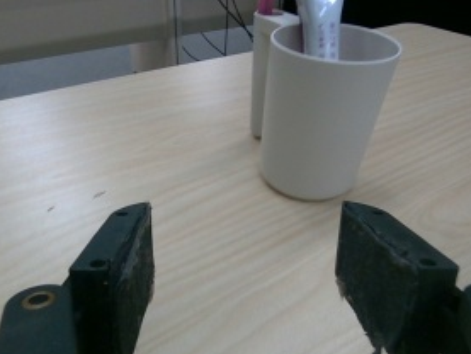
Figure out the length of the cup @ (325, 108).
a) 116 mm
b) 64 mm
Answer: a
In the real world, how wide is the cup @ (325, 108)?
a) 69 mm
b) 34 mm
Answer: a
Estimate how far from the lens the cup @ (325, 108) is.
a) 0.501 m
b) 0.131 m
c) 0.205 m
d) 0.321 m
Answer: c
